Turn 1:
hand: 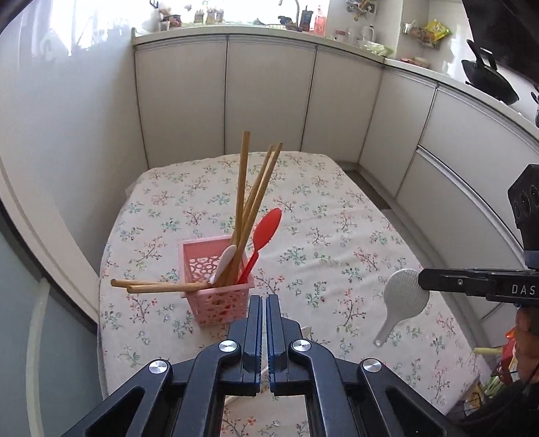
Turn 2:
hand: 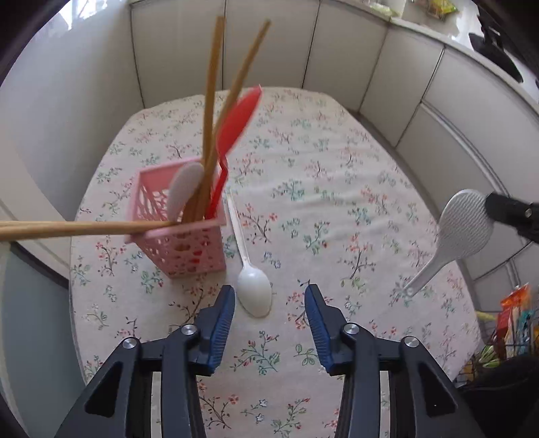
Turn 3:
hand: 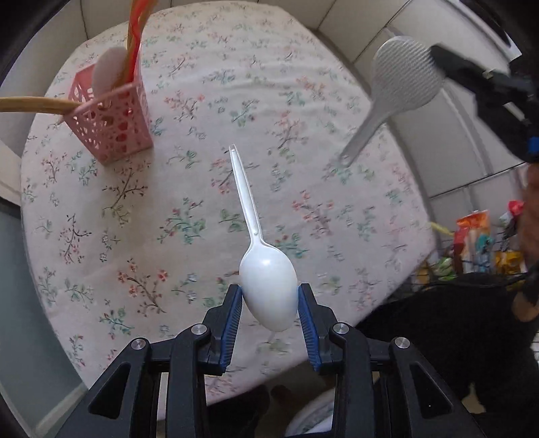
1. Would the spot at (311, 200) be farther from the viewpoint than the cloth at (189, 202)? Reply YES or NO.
YES.
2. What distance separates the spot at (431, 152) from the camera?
58.0 centimetres.
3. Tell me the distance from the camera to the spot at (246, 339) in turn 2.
19.1 centimetres.
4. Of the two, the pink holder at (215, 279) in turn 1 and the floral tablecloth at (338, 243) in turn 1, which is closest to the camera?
The pink holder.
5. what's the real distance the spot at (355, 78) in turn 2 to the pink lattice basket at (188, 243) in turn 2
121.8 centimetres.
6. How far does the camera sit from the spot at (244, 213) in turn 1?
24.8 centimetres.
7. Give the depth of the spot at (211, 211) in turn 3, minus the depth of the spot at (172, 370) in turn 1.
14.5 centimetres.
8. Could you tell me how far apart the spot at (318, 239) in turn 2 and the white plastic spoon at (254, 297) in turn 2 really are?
10.9 centimetres.
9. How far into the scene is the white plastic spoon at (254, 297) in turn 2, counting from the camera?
20.8 centimetres.
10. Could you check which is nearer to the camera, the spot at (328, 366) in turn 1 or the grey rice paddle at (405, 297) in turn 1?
The spot at (328, 366) in turn 1.
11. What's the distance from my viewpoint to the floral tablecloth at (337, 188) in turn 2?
30.6 centimetres.
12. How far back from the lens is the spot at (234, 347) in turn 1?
7.2 centimetres.
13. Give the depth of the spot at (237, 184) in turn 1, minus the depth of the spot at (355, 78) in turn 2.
-27.9 centimetres.
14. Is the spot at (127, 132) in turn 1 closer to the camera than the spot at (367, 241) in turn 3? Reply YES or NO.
NO.
